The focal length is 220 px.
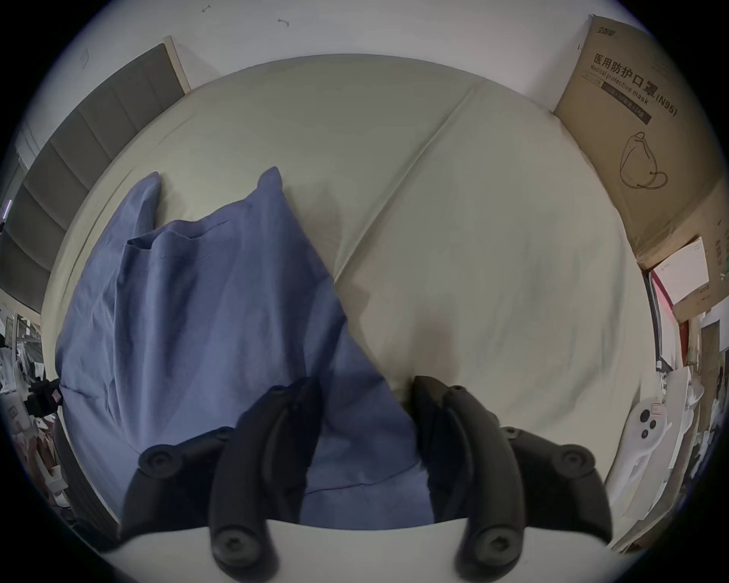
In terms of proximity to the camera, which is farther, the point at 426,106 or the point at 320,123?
the point at 426,106

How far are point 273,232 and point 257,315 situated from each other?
0.156 feet

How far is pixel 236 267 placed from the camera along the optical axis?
0.116 meters

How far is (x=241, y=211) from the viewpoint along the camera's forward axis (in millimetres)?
124

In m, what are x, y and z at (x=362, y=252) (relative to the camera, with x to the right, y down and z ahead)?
(-0.001, -0.023, 0.122)

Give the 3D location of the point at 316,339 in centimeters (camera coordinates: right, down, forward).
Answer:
(-2.4, 2.4, 10.5)

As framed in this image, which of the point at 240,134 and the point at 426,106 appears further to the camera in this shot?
the point at 426,106

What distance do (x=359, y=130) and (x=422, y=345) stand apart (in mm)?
197

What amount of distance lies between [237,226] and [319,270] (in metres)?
0.067

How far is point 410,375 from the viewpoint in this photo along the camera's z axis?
0.100 m

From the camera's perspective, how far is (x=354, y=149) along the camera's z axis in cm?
15.8

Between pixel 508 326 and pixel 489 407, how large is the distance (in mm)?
48

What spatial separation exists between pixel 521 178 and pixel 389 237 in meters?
0.168

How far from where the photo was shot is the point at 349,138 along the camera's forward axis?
0.539ft

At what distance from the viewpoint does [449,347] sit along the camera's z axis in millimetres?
104

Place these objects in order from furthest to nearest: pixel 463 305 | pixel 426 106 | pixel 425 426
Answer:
1. pixel 426 106
2. pixel 463 305
3. pixel 425 426

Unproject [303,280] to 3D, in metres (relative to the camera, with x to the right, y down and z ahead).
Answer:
(-0.033, -0.006, 0.113)

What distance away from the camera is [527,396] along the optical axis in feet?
0.307

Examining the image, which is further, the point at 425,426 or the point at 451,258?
the point at 451,258

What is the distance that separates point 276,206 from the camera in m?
0.116

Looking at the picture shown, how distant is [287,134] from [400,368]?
0.230 meters

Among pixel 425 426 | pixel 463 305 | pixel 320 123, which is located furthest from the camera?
pixel 320 123

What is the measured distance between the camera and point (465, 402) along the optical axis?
0.074 metres
